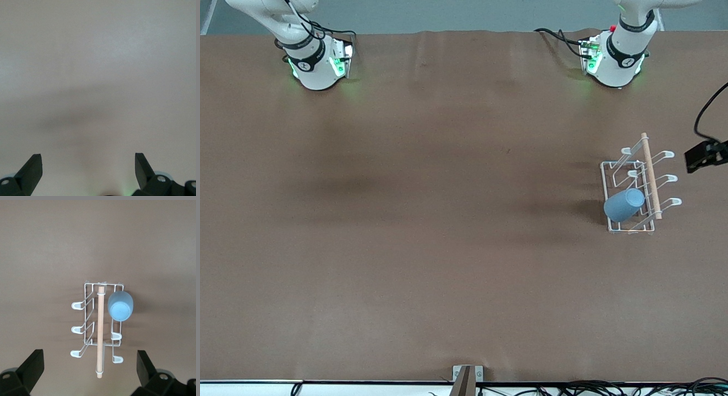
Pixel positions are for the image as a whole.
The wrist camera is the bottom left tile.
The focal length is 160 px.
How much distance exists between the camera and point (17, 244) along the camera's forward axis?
545 millimetres

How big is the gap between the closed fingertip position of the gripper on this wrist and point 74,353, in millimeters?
299

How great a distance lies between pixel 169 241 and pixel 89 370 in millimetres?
549

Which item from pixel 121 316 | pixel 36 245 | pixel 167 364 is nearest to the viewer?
pixel 121 316

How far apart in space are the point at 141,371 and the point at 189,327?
51.2cm

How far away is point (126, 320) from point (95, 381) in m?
0.288

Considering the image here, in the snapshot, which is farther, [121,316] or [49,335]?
[49,335]

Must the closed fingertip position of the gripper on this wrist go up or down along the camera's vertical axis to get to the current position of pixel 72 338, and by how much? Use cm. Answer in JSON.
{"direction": "down", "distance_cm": 8.9}

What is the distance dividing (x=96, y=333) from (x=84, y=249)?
0.300 metres

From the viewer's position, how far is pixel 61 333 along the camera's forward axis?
0.601m

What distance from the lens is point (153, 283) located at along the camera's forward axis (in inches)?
21.07

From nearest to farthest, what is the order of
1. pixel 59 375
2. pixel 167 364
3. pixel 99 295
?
1. pixel 99 295
2. pixel 167 364
3. pixel 59 375

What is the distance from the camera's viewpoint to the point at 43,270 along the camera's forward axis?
1.827ft

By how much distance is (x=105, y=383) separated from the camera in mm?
631

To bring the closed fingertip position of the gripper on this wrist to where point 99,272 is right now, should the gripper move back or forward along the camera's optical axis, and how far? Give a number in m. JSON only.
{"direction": "forward", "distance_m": 0.379}

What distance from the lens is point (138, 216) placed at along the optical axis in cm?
49.7

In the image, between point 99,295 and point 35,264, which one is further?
point 35,264

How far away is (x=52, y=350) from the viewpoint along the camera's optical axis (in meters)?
0.619

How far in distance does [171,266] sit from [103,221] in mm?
267

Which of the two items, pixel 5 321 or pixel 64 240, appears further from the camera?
pixel 5 321

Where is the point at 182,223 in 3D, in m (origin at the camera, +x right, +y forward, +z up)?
(0.264, 0.490, 0.232)

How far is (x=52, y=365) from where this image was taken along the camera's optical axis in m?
0.632

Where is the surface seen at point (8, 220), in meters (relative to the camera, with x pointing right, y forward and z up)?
(-0.300, 0.532, 0.258)

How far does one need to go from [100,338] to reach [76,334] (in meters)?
0.218

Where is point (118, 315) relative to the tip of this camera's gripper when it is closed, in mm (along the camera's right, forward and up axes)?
(61, 240, 20)

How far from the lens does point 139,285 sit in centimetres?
54.1

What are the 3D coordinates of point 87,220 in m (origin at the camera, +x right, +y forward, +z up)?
(-0.035, 0.512, 0.250)
